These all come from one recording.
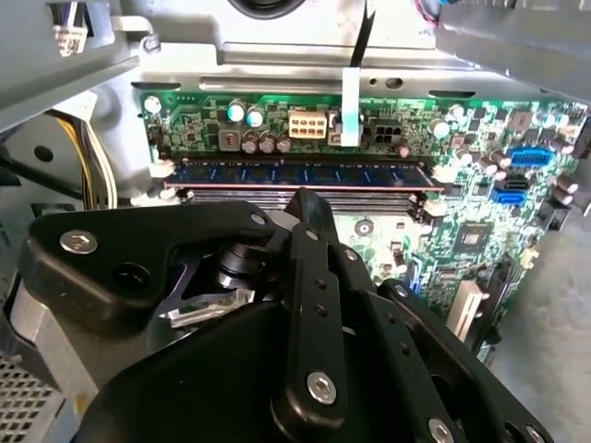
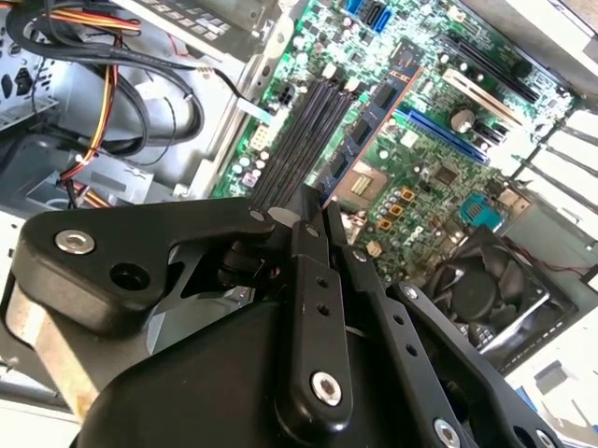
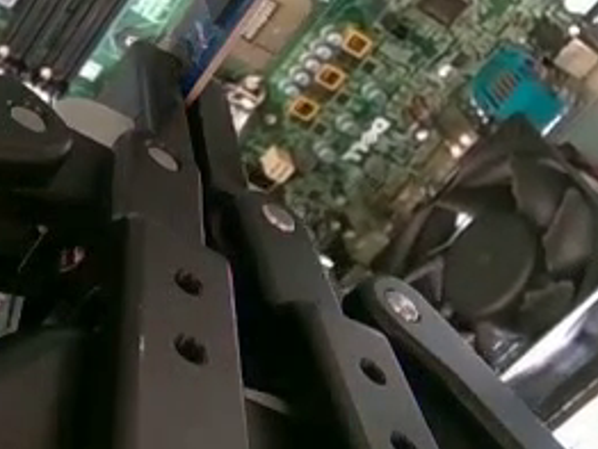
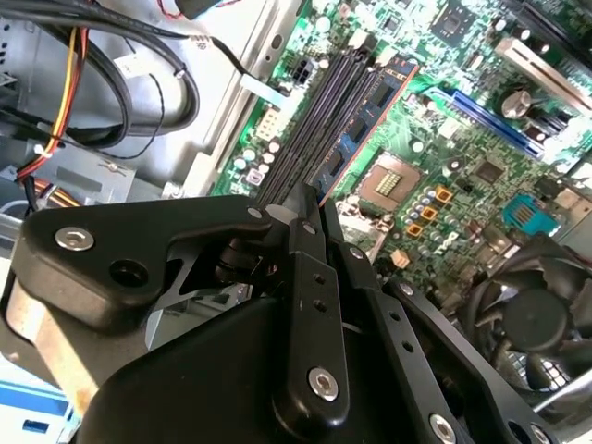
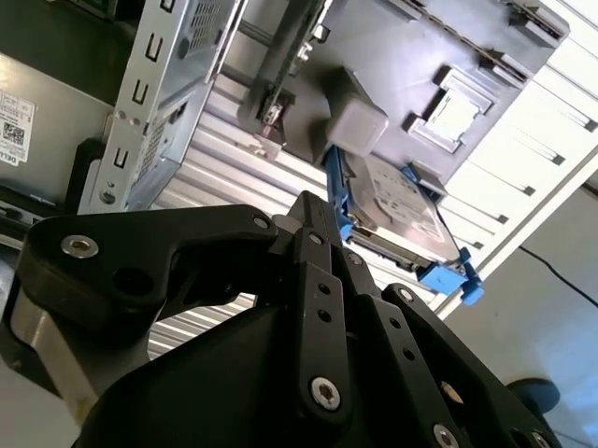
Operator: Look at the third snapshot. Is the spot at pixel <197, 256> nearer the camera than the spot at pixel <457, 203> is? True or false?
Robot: true
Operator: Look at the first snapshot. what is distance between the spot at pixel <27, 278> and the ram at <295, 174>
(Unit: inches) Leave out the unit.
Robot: 5.2
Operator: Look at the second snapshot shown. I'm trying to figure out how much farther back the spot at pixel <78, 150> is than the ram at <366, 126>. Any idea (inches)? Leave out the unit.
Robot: 4.7
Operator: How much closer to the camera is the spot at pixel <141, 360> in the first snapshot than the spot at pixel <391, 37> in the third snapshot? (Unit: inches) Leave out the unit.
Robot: 13.4
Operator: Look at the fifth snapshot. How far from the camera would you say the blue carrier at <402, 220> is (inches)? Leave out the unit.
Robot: 10.5
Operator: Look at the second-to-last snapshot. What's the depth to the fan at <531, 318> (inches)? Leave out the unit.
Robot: 9.5
